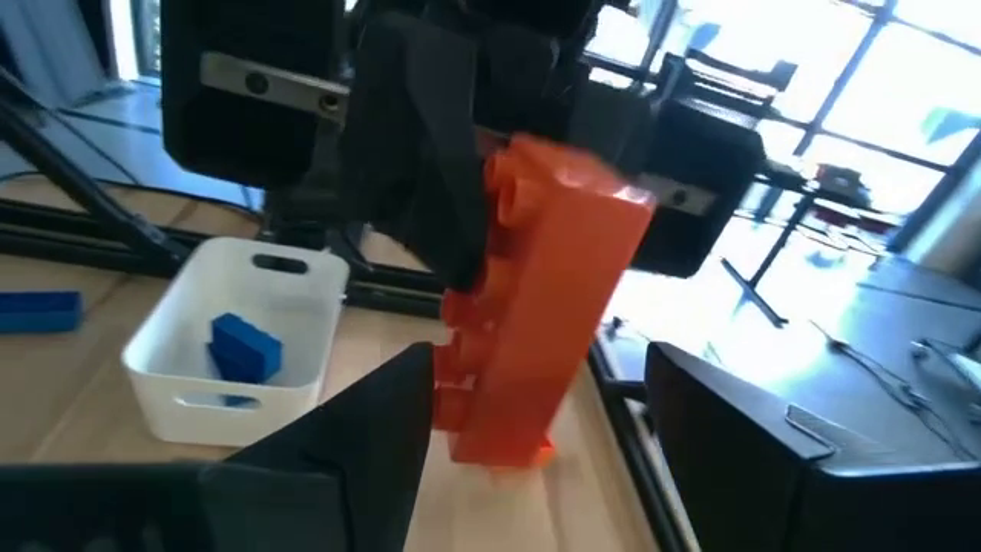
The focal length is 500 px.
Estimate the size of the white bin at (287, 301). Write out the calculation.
Real span ≈ 16.4 cm
Edges: (143, 324), (326, 363)
Span in pixels = √((326 − 143)² + (363 − 324)²) = 187 px
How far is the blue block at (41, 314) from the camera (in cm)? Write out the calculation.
Real span ≈ 3.6 cm
Edges: (41, 292), (41, 331)
Span in pixels = 331 − 292 = 39 px
Distance = focal length × real span / span in pixels = 500 × 3.6 / 39 = 46.2 cm
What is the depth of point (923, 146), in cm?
422.5
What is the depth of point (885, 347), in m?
3.061
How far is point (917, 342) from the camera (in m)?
3.209
